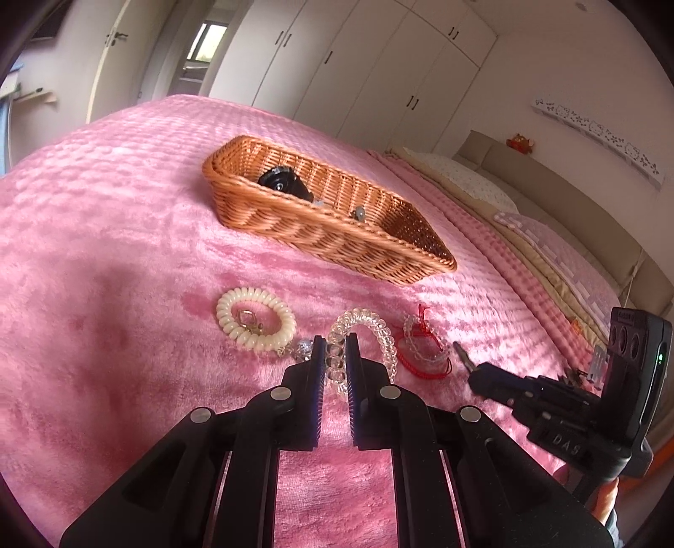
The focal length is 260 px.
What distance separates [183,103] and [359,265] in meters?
0.948

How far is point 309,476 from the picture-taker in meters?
0.103

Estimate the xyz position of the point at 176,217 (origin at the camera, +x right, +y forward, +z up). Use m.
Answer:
(-0.150, 0.204, 0.057)

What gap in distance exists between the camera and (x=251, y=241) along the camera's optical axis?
234mm

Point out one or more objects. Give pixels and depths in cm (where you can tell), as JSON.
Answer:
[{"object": "small gold clasp", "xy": [249, 318], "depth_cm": 16.6}, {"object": "clear bead bracelet", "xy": [371, 327]}]

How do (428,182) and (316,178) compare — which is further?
(428,182)

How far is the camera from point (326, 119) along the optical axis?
6.003 ft

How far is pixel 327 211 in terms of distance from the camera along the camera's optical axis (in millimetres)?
214

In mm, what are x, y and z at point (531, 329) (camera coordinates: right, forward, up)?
(438, 454, -113)

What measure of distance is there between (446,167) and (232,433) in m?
1.500

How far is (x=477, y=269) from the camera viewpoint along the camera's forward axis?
555 mm

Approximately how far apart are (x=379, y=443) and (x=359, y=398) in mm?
16

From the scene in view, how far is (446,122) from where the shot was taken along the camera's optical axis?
2.061 m

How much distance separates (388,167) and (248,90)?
127.7 cm

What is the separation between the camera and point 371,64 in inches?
60.97

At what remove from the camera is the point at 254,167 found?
0.327 meters

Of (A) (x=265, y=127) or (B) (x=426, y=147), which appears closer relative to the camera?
(A) (x=265, y=127)

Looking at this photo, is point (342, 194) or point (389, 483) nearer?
point (389, 483)
